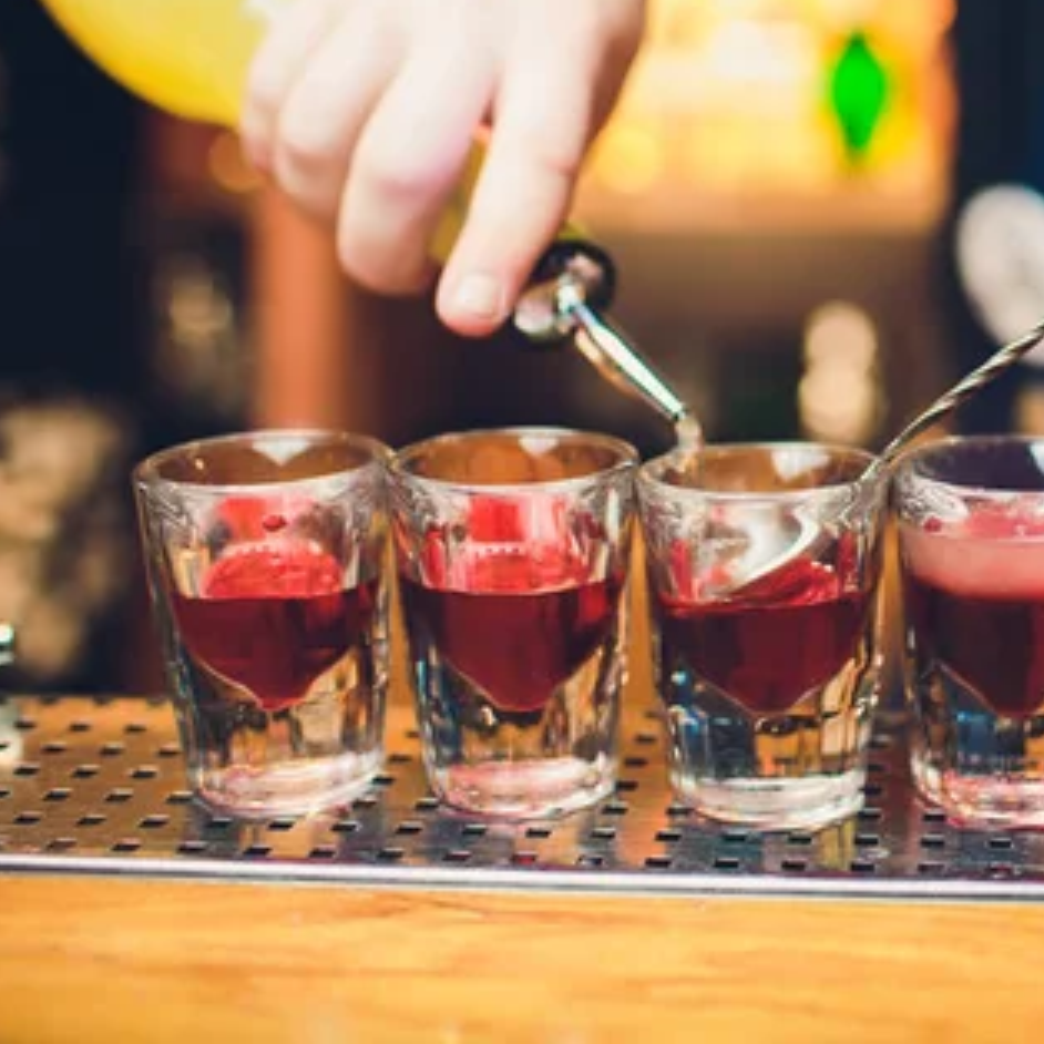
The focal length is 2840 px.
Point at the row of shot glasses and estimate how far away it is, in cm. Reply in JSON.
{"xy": [962, 616], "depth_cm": 53.3}
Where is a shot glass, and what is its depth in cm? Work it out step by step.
Location: (270, 613)
Edge pixels: (257, 433), (287, 812)
Span in pixels = sqrt((287 - 257)**2 + (812 - 433)**2) = 380 px
Actual span ~ 7.2 cm
Distance = focal length * actual span / span in pixels = 2840 * 7.2 / 380 = 53.8 cm
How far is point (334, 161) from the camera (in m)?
0.581
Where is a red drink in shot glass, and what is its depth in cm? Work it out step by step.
Location: (1015, 620)
Edge pixels: (1009, 826), (1022, 440)
Span in pixels = sqrt((1022 - 1009)**2 + (826 - 440)**2) = 386 px
Actual span ~ 7.3 cm
Distance = focal length * actual span / span in pixels = 2840 * 7.3 / 386 = 53.7 cm
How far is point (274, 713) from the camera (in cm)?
54.1
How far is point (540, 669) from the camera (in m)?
0.535
